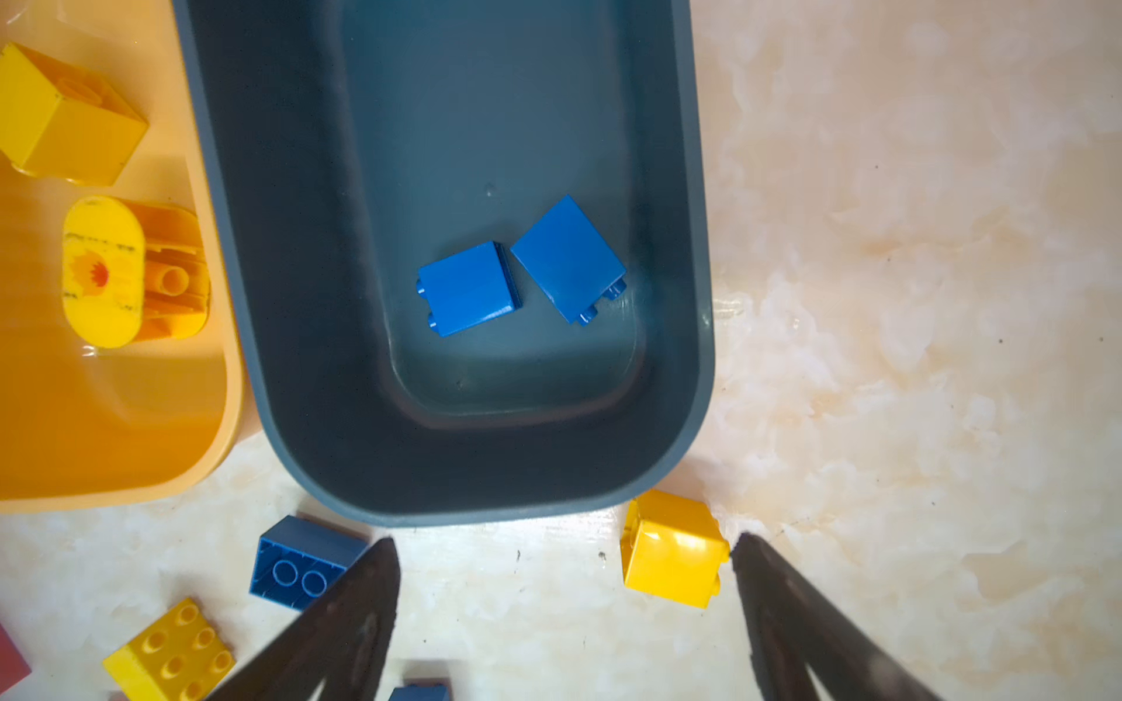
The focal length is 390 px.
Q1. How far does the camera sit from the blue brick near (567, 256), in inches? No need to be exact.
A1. Around 6 inches

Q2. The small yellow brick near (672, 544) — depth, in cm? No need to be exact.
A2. Around 17 centimeters

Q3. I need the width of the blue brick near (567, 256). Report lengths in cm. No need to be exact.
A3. Around 3 centimeters

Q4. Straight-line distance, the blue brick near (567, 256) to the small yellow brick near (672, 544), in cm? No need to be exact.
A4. Around 13 centimeters

